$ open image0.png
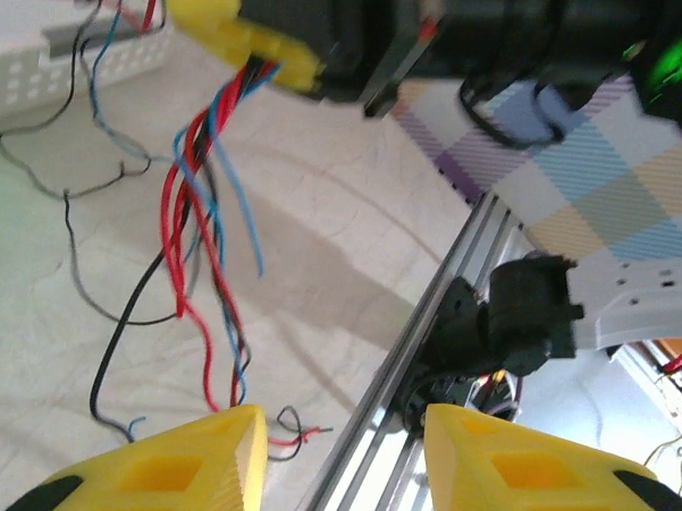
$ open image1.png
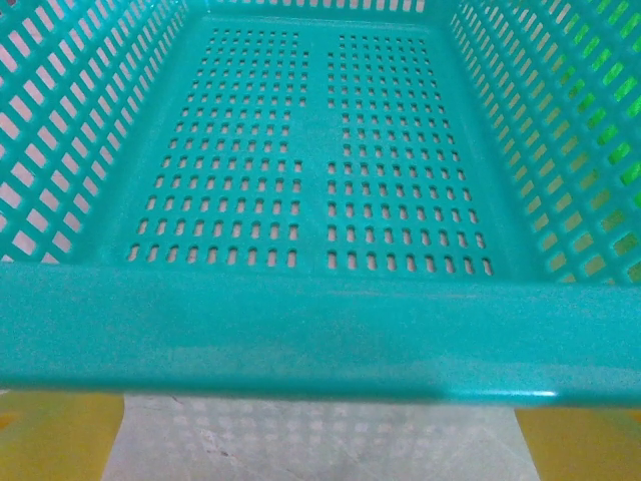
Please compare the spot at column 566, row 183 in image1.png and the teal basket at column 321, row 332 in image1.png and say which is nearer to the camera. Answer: It's the teal basket at column 321, row 332 in image1.png.
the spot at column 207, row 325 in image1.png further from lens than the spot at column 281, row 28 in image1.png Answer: No
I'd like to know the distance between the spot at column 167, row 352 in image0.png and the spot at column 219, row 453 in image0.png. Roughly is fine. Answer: It's about 0.27 metres.
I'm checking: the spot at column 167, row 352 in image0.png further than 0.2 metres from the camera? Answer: Yes
